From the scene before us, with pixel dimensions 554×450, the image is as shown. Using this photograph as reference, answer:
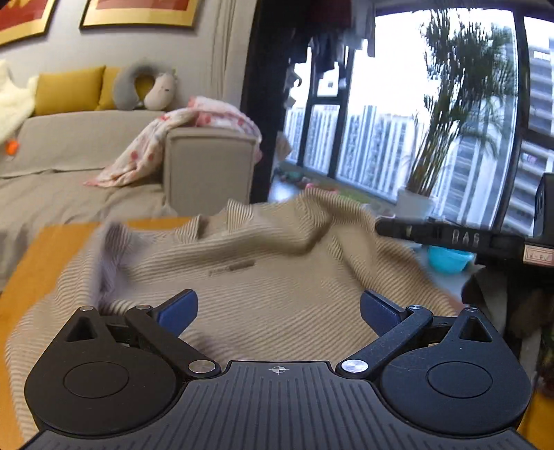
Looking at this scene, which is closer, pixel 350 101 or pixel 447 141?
pixel 447 141

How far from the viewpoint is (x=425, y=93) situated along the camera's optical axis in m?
1.587

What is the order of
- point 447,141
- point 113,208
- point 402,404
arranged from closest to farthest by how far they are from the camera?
point 402,404 → point 113,208 → point 447,141

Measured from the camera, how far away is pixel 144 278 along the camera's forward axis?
197 millimetres

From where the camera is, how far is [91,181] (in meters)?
0.700

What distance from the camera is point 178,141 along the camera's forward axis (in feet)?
1.930

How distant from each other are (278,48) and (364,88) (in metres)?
1.684

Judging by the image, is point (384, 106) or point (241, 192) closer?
point (241, 192)

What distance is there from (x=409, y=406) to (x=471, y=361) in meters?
0.027

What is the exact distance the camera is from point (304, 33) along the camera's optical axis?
1.945m

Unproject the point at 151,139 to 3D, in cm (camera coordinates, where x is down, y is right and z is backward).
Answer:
(-27.8, -39.2, -70.3)

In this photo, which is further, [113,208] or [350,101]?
[350,101]

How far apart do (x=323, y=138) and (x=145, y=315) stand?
322.3 cm

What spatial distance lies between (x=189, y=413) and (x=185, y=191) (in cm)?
65.8

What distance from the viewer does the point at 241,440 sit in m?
0.037

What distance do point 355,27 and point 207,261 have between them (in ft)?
7.390

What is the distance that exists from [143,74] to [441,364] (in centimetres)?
137.3

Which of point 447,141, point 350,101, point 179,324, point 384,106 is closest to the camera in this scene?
point 179,324

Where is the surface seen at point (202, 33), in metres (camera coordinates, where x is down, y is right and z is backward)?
(-1.102, -0.426, -1.105)

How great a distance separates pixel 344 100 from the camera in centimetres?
259.6

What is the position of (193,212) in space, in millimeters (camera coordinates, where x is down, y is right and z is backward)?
(-44, -227, -674)

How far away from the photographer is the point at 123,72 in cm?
88.2

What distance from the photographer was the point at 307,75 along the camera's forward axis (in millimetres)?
2939
